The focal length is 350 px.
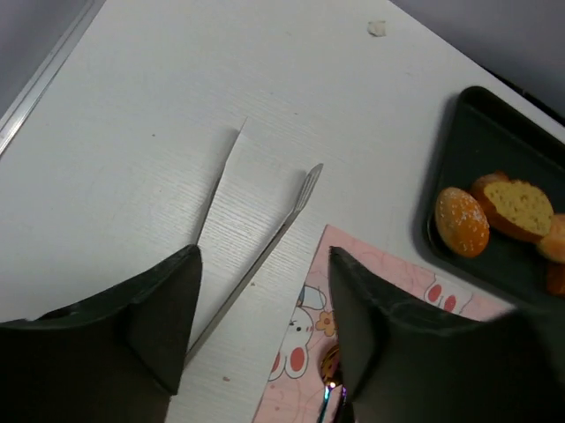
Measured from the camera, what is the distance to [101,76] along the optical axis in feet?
1.034

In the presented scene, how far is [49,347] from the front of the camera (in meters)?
0.051

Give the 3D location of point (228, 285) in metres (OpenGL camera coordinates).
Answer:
(-0.045, -0.066, -0.327)

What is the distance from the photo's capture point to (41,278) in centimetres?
27.9

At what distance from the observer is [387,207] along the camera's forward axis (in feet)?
1.303

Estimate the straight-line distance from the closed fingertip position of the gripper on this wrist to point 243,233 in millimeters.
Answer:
191

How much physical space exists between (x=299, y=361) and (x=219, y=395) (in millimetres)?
82

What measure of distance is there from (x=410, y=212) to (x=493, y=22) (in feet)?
0.902

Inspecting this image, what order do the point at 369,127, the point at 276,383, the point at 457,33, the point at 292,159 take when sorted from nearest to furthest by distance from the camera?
the point at 276,383
the point at 292,159
the point at 369,127
the point at 457,33

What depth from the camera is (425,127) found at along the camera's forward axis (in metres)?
0.432

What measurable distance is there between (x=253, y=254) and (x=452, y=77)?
14.20 inches

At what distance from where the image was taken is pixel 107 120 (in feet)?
1.024

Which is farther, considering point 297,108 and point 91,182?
point 297,108

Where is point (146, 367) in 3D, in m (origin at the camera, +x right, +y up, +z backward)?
(-0.033, -0.039, -0.087)

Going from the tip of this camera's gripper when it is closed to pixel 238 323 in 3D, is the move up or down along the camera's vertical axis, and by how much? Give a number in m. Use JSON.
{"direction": "down", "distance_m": 0.086}

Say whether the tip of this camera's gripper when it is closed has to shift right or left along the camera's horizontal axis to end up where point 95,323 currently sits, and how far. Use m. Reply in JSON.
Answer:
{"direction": "left", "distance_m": 0.030}

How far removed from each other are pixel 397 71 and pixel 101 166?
0.358 m

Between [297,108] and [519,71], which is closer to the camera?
[297,108]

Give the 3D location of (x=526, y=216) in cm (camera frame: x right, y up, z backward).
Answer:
(31.1, -0.2, -42.5)

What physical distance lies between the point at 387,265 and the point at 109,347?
0.357 m

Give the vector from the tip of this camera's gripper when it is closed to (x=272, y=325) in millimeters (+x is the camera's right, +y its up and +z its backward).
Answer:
(2, -91, -186)

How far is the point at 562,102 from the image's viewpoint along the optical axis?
51.2 cm

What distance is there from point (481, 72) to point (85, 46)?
493mm

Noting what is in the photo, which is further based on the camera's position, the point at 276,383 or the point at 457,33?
the point at 457,33

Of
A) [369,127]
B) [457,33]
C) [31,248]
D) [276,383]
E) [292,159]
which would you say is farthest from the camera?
[457,33]

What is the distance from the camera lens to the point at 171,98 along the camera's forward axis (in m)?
0.334

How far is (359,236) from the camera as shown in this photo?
1.248 feet
